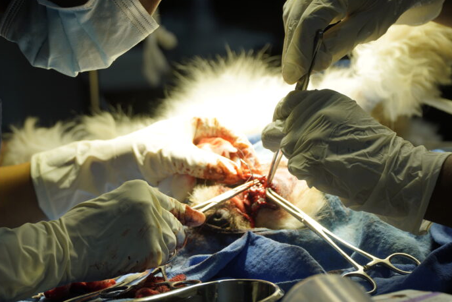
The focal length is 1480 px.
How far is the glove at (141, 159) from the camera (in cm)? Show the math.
Edges: (36, 194), (249, 142)
Physical size ≈ 23.0 cm
Size in pixels = √((249 − 36)² + (194 − 142)²) = 219 px
Depth = focal length × physical size ÷ size in pixels = 1480 × 23.0 ÷ 219 = 155.4 cm
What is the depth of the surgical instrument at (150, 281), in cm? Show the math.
Edges: (101, 297), (183, 274)
Physical size ≈ 8.2 cm
Size in pixels = √((183 − 101)² + (297 − 274)²) = 85 px
Depth = focal length × physical size ÷ size in pixels = 1480 × 8.2 ÷ 85 = 142.8 cm
